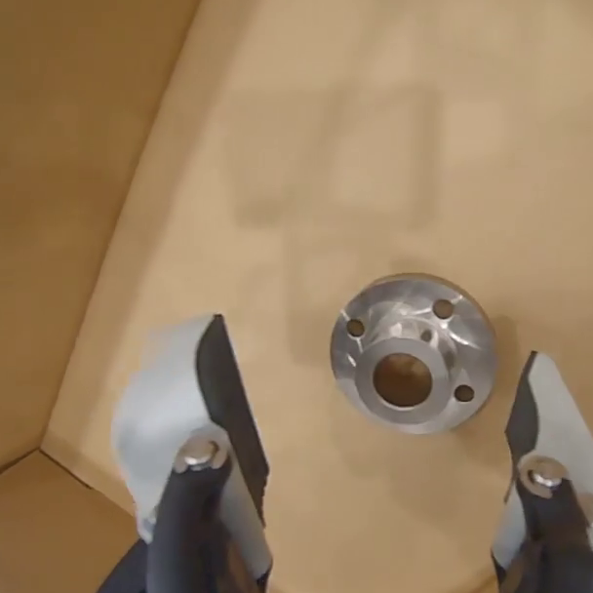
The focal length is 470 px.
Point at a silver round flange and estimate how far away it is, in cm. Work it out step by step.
Location: (414, 368)
Edge pixels: (331, 354), (495, 354)
Apparent size = 495 - 331 = 164 px
True size ≈ 5.1 cm
Depth = focal length · true size / apparent size = 470 · 5.1 / 164 = 14.6 cm
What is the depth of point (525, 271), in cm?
13.9
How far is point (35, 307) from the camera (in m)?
0.160
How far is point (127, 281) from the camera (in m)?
0.173
